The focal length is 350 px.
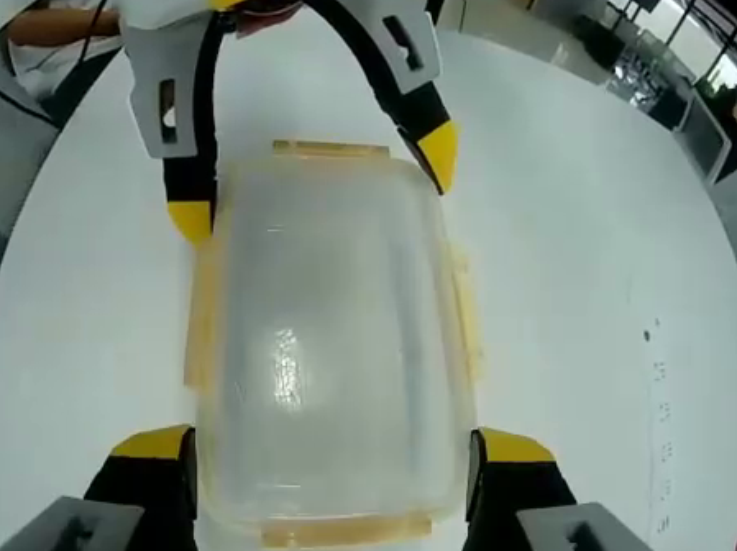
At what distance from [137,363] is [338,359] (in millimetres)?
121

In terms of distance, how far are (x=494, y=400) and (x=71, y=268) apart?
0.30 meters

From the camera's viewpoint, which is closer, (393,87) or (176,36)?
(176,36)

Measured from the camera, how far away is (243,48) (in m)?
0.32

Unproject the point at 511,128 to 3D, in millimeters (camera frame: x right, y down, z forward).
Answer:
(161, -158, 334)

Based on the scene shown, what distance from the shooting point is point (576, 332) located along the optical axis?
236mm

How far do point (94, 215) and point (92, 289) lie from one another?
0.06 m

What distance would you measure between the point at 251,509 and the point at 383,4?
0.23 m

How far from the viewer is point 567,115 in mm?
391

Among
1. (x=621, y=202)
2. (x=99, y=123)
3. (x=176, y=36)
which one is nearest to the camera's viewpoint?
(x=176, y=36)

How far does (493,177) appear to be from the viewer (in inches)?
11.35

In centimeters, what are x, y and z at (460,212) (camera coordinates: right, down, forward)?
(7.2, -4.9, 26.1)

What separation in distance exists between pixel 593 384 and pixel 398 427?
17.0cm

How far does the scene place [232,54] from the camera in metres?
0.31

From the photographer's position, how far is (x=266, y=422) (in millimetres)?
155

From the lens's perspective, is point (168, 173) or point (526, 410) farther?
point (526, 410)

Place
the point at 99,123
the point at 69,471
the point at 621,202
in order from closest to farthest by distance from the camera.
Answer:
1. the point at 69,471
2. the point at 99,123
3. the point at 621,202

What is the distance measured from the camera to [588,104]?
43.9cm

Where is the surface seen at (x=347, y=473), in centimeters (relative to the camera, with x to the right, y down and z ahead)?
(-0.8, 9.8, 15.1)

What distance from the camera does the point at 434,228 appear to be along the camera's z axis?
220 mm

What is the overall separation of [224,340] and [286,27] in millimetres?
409

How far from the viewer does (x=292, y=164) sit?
0.21 meters

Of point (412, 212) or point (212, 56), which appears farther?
point (412, 212)
